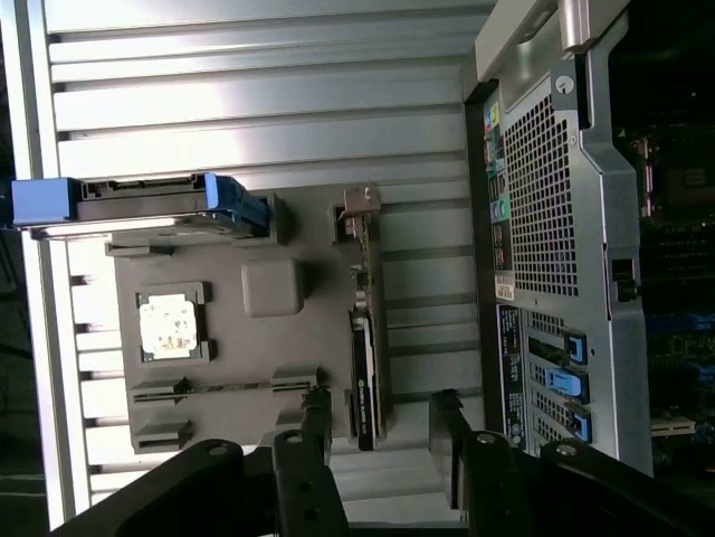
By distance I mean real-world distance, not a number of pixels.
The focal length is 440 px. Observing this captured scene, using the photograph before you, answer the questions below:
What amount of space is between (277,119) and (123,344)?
22.3cm

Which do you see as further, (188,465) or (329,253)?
(329,253)

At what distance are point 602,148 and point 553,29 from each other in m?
0.066

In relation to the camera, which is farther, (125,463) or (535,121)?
(125,463)

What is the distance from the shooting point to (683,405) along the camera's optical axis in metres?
0.353

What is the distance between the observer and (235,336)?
0.359 m

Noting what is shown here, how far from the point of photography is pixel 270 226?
319 mm

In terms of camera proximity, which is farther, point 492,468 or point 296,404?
point 296,404

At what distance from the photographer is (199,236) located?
281mm

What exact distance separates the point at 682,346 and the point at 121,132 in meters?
0.491

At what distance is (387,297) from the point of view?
0.365 m

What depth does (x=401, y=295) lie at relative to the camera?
14.34 inches

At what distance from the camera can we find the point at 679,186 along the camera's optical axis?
347 mm

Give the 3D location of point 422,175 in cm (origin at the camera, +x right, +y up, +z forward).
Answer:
(5.5, 8.1, 36.1)

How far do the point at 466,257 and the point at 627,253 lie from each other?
0.167m

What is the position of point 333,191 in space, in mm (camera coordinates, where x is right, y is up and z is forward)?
(-19, 67, 358)

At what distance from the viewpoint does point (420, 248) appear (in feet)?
1.191

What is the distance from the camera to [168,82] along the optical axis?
0.359m

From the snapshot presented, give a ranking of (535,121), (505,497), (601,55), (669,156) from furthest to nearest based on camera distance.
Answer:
(669,156)
(535,121)
(601,55)
(505,497)

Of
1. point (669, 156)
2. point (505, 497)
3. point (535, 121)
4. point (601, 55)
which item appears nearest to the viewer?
point (505, 497)

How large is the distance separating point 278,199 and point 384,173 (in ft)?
0.294

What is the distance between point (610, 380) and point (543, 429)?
0.465 feet

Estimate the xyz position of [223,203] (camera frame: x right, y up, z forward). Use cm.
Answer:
(-6.2, 3.3, 20.5)
